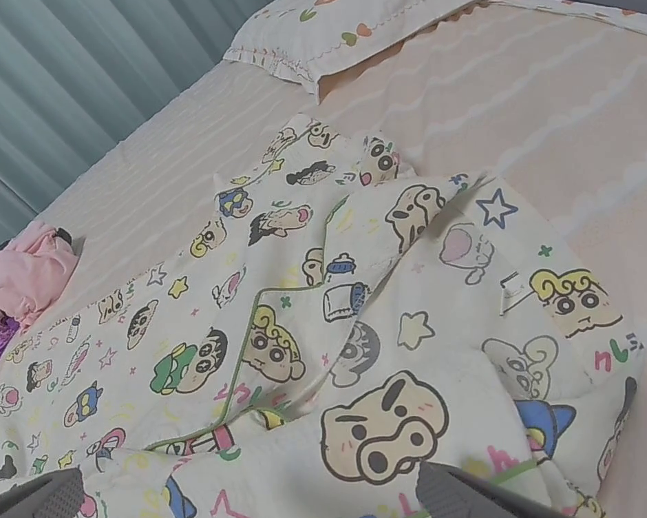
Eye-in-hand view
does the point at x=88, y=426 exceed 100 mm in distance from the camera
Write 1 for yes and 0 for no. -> 1
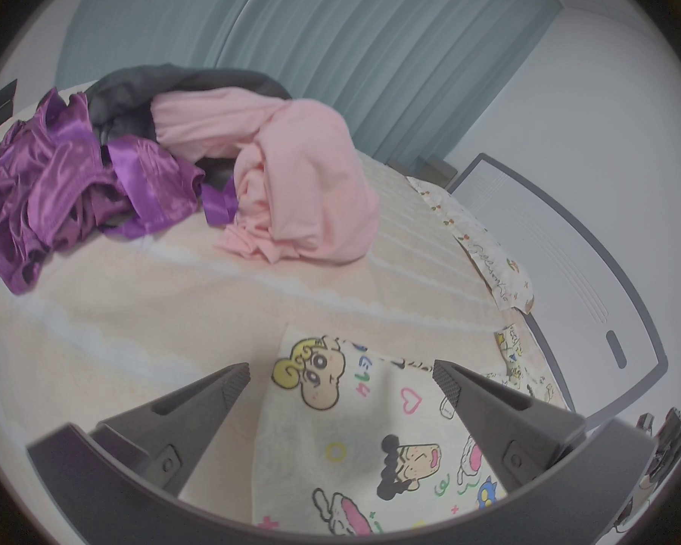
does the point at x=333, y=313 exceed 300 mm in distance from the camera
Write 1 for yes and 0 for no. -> 0
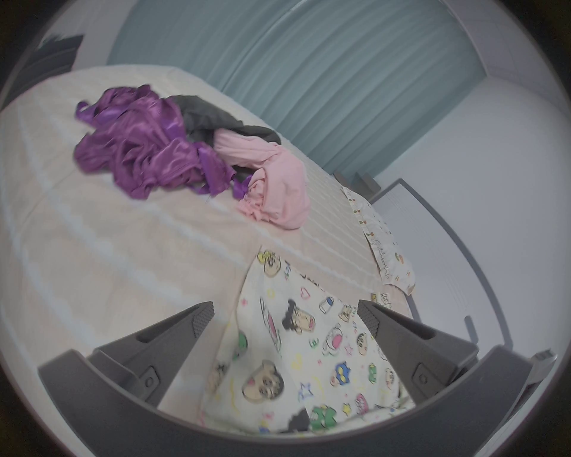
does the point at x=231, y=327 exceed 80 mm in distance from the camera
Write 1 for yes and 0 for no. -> 1
